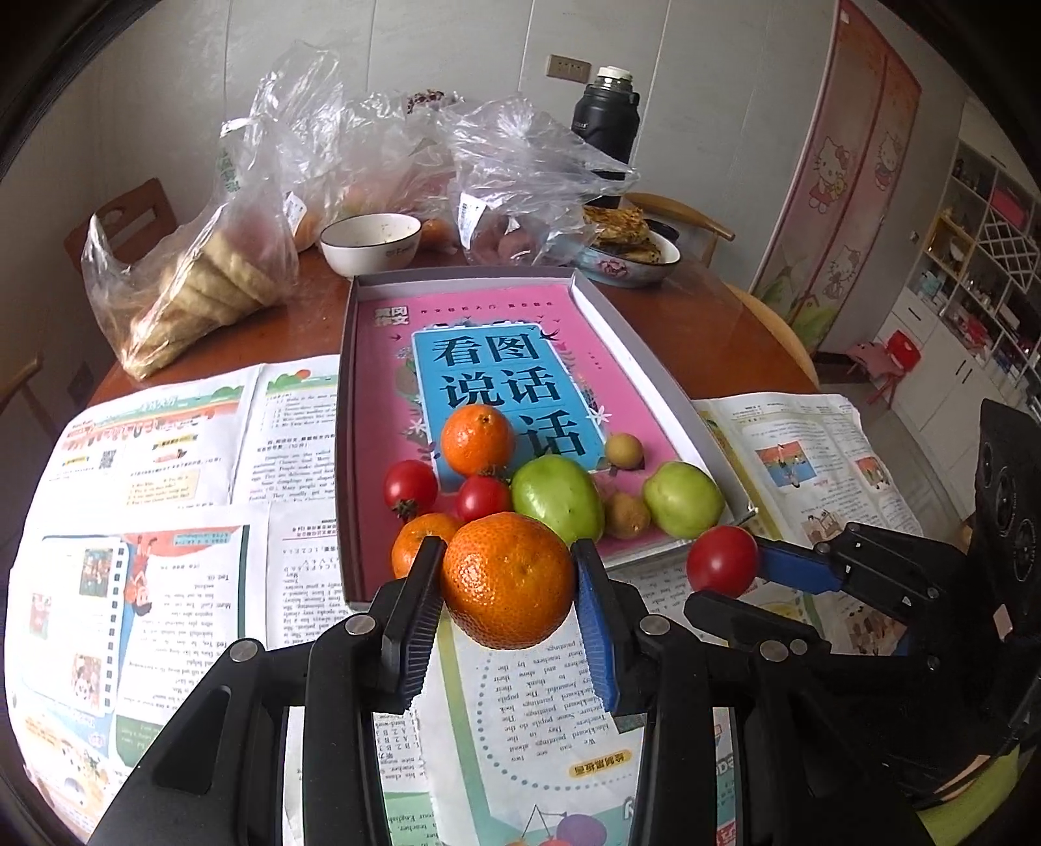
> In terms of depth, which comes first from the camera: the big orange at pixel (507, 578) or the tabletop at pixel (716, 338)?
Closer: the big orange
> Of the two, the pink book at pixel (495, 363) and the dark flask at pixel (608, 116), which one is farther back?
The farther one is the dark flask.
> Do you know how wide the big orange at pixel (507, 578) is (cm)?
Somewhere near 3.6 centimetres.
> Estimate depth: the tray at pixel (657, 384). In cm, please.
About 29.3 centimetres.
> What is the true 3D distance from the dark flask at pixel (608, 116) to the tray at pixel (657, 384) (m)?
Looks like 0.457 metres.
